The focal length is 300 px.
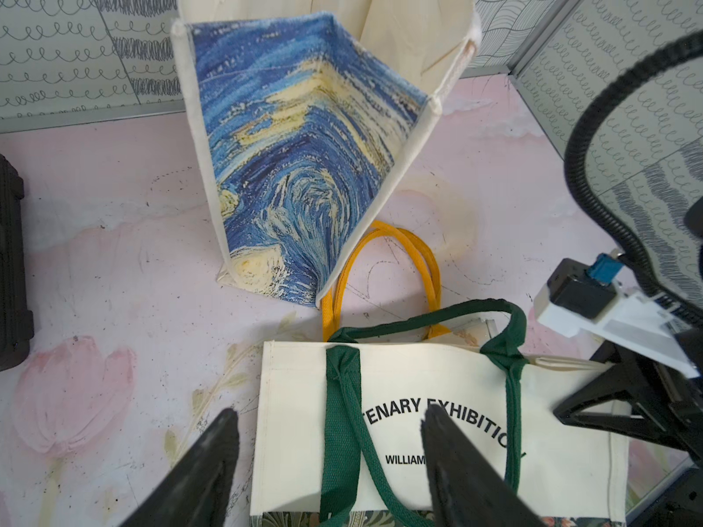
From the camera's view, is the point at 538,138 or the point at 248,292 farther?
the point at 538,138

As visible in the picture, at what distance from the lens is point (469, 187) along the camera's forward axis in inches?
21.17

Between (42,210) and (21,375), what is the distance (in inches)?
7.15

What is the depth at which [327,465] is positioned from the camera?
29.3 centimetres

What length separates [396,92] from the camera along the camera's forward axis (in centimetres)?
14.1

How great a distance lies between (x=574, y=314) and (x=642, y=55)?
60.1cm

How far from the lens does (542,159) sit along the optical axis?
615mm

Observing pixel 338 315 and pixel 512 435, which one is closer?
pixel 512 435

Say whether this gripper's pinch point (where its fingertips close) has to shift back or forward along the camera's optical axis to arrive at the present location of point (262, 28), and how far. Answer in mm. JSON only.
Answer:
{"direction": "forward", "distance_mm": 36}

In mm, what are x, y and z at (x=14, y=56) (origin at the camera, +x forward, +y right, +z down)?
(318, -402, -231)

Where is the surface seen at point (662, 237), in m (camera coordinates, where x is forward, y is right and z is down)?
(0.596, 0.580, -0.047)

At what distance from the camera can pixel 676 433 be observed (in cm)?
23.2

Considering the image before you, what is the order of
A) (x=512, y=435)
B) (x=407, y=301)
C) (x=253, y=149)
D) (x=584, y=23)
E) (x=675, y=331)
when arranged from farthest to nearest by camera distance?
(x=584, y=23) → (x=407, y=301) → (x=512, y=435) → (x=675, y=331) → (x=253, y=149)

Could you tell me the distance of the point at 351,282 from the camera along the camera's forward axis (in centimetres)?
41.6

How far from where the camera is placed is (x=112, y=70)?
375 mm

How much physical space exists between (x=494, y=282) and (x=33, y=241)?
2.040ft

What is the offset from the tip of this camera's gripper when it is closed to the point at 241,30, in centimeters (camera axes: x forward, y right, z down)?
(3.2, -4.3, -14.7)

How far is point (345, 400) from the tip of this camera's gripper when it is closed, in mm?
224

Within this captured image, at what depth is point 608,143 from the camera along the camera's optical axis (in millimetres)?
626

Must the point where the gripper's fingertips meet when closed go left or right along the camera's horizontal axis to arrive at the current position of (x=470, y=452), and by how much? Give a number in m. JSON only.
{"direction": "right", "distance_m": 0.035}

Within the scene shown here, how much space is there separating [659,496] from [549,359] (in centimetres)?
35.2

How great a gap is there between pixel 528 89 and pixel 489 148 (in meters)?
0.28

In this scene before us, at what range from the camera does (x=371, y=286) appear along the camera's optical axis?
42.3 centimetres

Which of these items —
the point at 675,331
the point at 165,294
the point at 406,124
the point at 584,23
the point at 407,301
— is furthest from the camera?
the point at 584,23

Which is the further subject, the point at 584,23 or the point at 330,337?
the point at 584,23

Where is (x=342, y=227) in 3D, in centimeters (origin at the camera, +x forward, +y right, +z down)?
(24.6, -0.9, -2.8)

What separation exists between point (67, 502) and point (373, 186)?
1.278 ft
